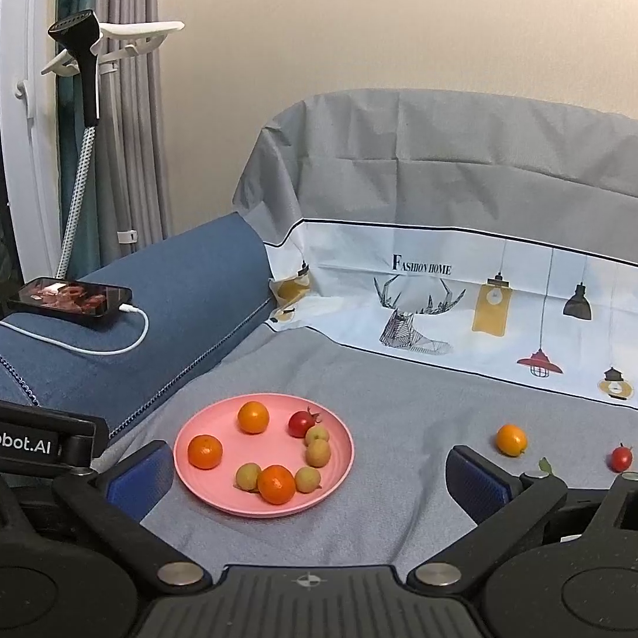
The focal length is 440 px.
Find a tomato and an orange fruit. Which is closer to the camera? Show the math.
Tomato: pixel (300, 421), depth ~ 52.3 cm
Orange fruit: pixel (273, 484), depth ~ 42.2 cm
Comparison: 42.2 < 52.3
Answer: orange fruit
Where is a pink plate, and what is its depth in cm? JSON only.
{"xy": [273, 447], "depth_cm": 50.8}
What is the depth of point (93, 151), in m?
0.838
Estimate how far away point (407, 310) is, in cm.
78.8
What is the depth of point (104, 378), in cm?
44.4
